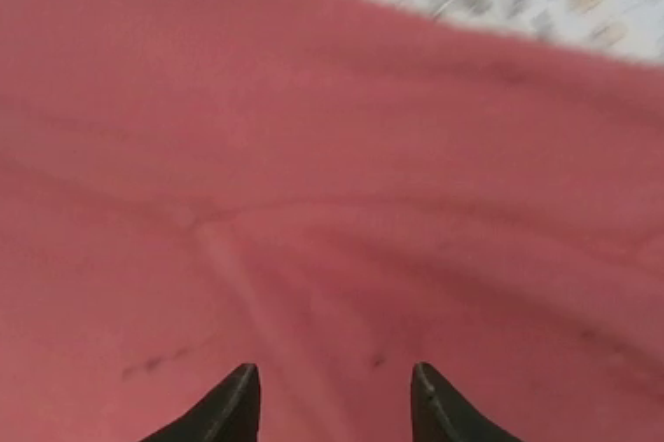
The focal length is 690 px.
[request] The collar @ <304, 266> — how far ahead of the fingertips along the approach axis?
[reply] Around 0.114m forward.
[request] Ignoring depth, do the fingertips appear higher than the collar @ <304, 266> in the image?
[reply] No.
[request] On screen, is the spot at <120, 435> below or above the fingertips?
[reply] The spot at <120, 435> appears below the fingertips in the 2D image.
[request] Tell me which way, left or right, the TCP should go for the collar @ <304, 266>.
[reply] Left.
